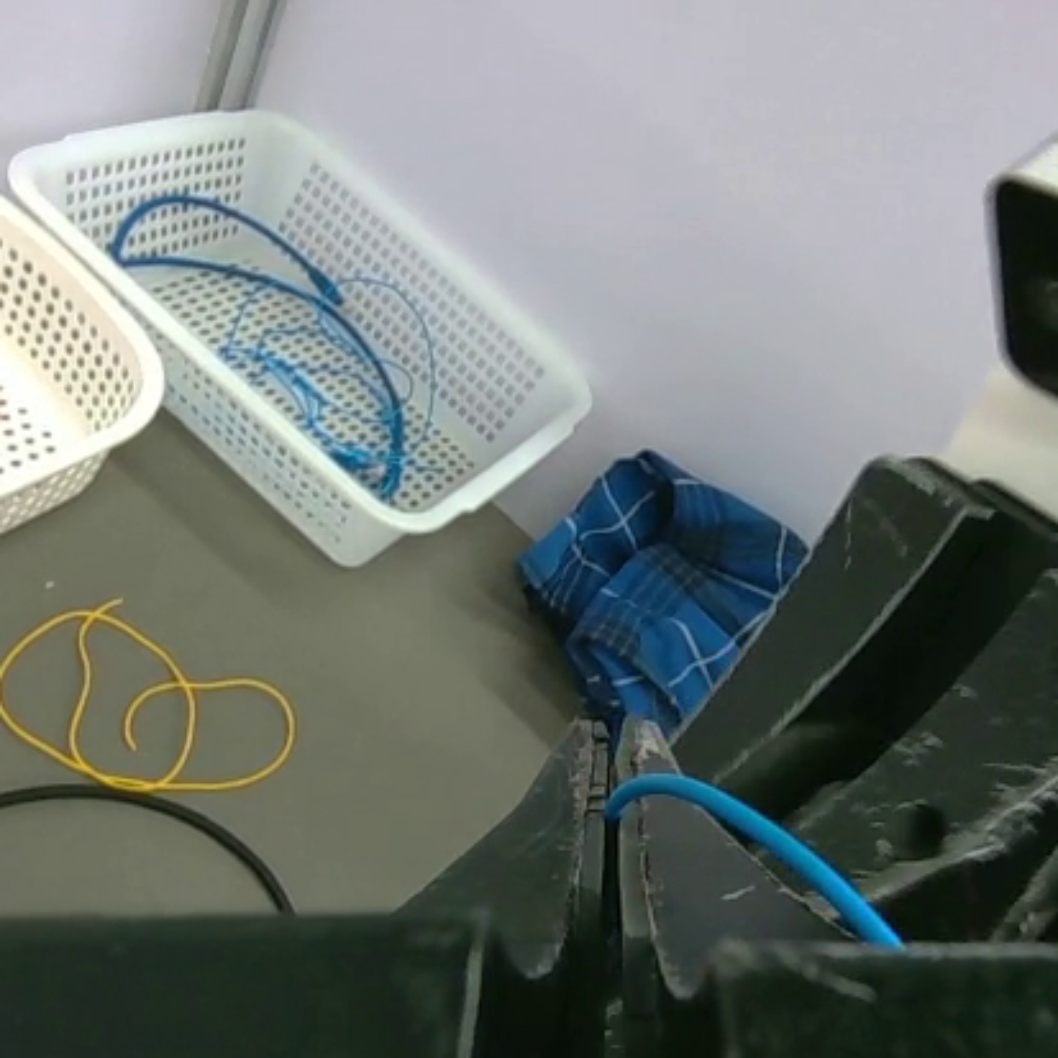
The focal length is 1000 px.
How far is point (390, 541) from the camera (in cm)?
66.5
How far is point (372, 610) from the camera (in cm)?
68.5
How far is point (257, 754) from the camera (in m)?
0.58
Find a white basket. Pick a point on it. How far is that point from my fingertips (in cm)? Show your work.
Where the fingertips would meet: pixel (613, 745), depth: about 14.9 cm
White basket: pixel (511, 398), depth: about 80.5 cm
Ahead = object depth - fingertip depth = 80.5 - 14.9 = 65.6 cm
Right of the fingertips: about -7.8 cm
Down from the fingertips: about -19.4 cm
Distance = sqrt(ahead^2 + right^2 + down^2) = sqrt(65.6^2 + (-7.8)^2 + (-19.4)^2) = 68.9 cm
